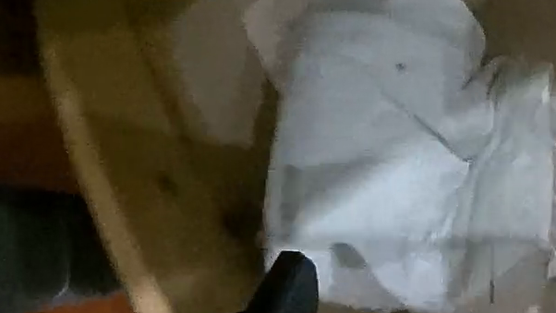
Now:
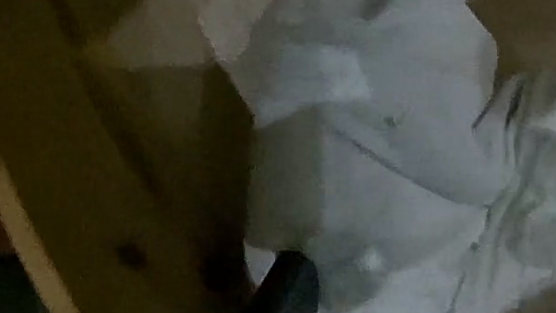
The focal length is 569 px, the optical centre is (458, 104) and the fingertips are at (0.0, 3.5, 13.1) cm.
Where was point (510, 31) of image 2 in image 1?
[496, 33]
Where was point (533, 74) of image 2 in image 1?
[511, 57]
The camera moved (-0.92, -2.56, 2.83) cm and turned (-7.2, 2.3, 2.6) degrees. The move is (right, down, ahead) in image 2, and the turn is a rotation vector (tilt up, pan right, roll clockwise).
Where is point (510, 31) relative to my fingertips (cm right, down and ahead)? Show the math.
Match in image 1: (496, 33)
Lens distortion: small
With the camera's turn undone = (496, 33) rotated by (7.2, -2.3, -2.6) degrees = (469, -42)
Parallax in y = -42 − 31 = -73 px
Pixels from centre = -42 − 104 = -146 px
Depth = (focal length × move down − pixels from centre × move ahead) ÷ parallax = (569 × (-2.56) − (-146) × 2.83) ÷ (-73) = (-1456.64 − (-413.18)) ÷ (-73) = -1043.46 ÷ (-73) = 14.3 cm
Right of the camera = (x − centre x) × depth ÷ focal length = (510 − 458) × 14.3 ÷ 569 = 1.3 cm
Down from the camera = (y − centre y) × depth ÷ focal length = (31 − 104) × 14.3 ÷ 569 = -1.8 cm
From the fingertips = (right, down, depth) − fingertips = (1.3, -1.8, 14.3) − (0.0, 3.5, 13.1) = (1.3, -5.3, 1.2) cm
Between the fingers? no
